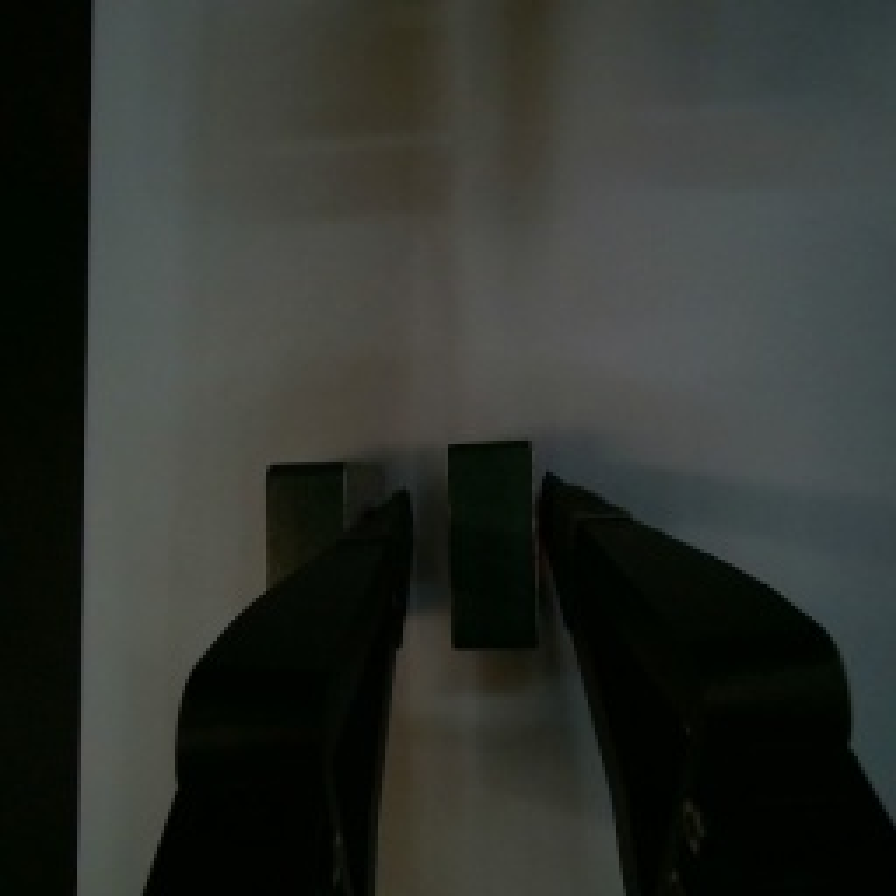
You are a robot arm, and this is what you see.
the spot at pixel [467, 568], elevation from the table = 0.035 meters.
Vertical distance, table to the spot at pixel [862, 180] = 0.000 meters.
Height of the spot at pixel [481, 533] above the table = 0.035 meters.
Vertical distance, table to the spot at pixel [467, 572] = 0.035 meters.
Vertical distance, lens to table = 0.163 meters.
